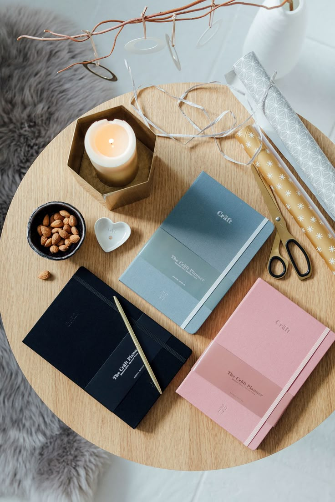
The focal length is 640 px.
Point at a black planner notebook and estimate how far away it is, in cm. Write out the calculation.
Pixel: (106, 346)
Edges: (52, 304), (163, 390)
Span in pixels = sqrt((163 - 52)^2 + (390 - 304)^2) = 140 px
Real span ≈ 20.9 cm
Distance = focal length * real span / span in pixels = 640 * 20.9 / 140 = 95.5 cm
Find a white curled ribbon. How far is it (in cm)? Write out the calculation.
Pixel: (204, 111)
Edges: (130, 100), (260, 127)
Span in pixels = sqrt((260 - 130)^2 + (127 - 100)^2) = 133 px
Real span ≈ 20.2 cm
Distance = focal length * real span / span in pixels = 640 * 20.2 / 133 = 97.2 cm
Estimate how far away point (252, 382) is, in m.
0.935
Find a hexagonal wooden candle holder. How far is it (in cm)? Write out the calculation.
Pixel: (89, 171)
Edges: (100, 112), (125, 204)
Span in pixels = sqrt((125 - 100)^2 + (204 - 112)^2) = 95 px
Real span ≈ 13.6 cm
Distance = focal length * real span / span in pixels = 640 * 13.6 / 95 = 91.6 cm
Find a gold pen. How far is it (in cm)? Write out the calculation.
Pixel: (137, 344)
Edges: (114, 296), (160, 394)
Span in pixels = sqrt((160 - 114)^2 + (394 - 296)^2) = 108 px
Real span ≈ 15.8 cm
Distance = focal length * real span / span in pixels = 640 * 15.8 / 108 = 93.6 cm
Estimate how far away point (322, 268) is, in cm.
96.1
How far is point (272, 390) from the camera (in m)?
0.932
